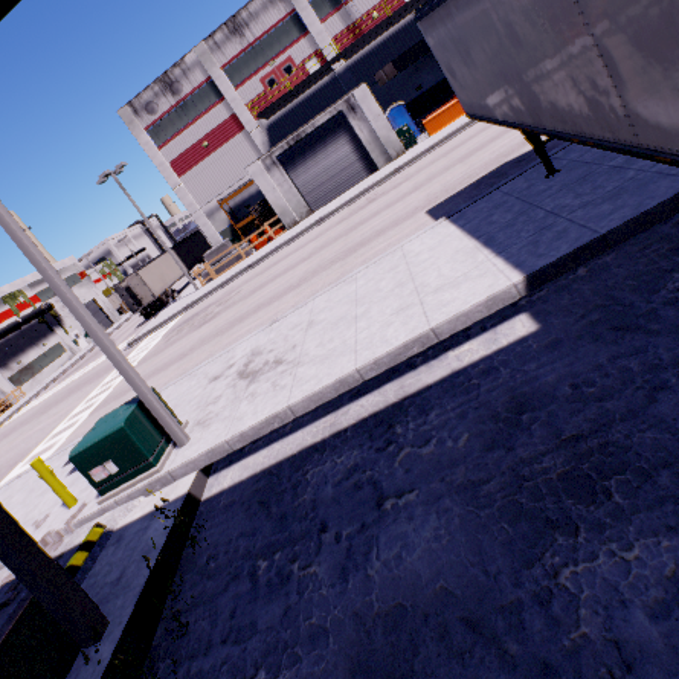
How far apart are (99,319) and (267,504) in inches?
2561

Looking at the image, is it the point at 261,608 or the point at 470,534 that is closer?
the point at 470,534

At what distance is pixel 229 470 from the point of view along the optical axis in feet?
27.1

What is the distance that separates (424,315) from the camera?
761 centimetres

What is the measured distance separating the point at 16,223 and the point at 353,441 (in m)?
6.40

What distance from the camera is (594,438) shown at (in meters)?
4.90

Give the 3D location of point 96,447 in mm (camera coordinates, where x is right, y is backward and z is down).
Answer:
(-4262, -8463, 1855)

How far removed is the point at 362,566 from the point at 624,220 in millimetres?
5263

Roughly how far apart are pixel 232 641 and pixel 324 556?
4.11ft

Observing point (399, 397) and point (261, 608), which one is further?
point (399, 397)

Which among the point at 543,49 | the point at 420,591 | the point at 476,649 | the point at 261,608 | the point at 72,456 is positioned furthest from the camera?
the point at 72,456

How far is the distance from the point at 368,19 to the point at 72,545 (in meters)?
37.1

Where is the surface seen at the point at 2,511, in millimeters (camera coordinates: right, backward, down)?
(-3794, -5418, 1909)

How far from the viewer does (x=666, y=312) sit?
5614mm

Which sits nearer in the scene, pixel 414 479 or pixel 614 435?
pixel 614 435

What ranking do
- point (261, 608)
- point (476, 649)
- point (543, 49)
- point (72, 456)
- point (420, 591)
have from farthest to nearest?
point (72, 456) → point (543, 49) → point (261, 608) → point (420, 591) → point (476, 649)

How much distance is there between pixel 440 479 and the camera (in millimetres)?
5554

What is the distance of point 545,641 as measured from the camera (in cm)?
386

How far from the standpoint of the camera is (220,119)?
36.2 m

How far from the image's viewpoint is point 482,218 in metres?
9.88

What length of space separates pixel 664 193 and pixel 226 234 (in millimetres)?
37077

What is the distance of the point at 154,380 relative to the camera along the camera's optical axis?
16887 millimetres

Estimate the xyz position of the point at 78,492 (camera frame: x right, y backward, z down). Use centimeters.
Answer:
(-551, -1025, 316)
